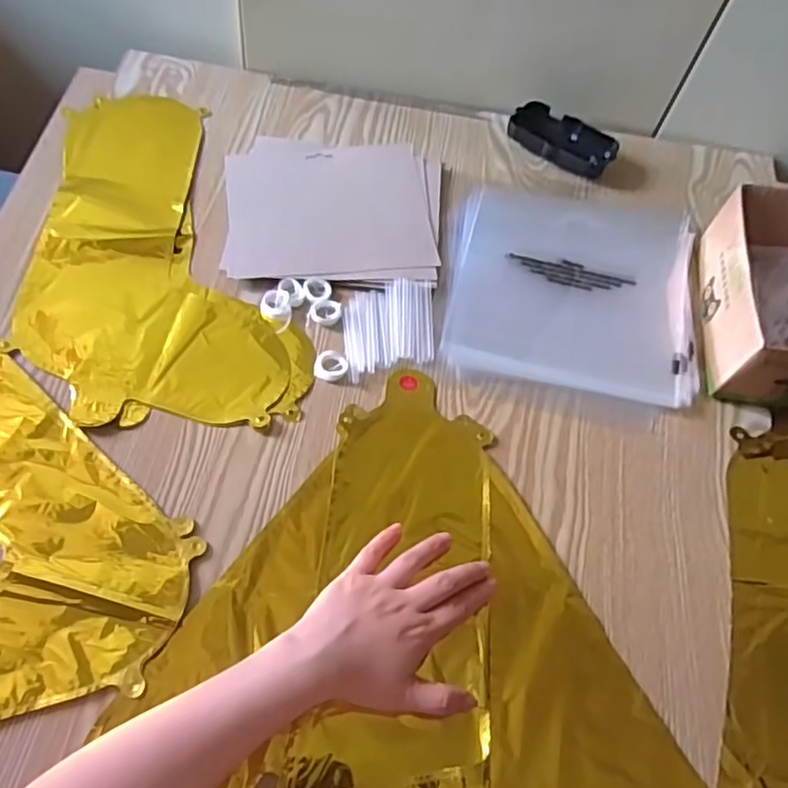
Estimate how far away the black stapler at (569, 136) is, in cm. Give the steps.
Edges: (511, 114), (609, 166)
Physical span ≈ 11.4 cm
Apparent span = √((609 - 511)² + (166 - 114)²) = 111 px
Focal length ≈ 630 px
Depth = focal length · physical span / apparent span = 630 · 11.4 / 111 = 64.7 cm
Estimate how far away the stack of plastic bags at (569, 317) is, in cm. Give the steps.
Edges: (442, 324), (694, 324)
Physical span ≈ 22.9 cm
Apparent span = 694 - 442 = 252 px
Depth = focal length · physical span / apparent span = 630 · 22.9 / 252 = 57.2 cm
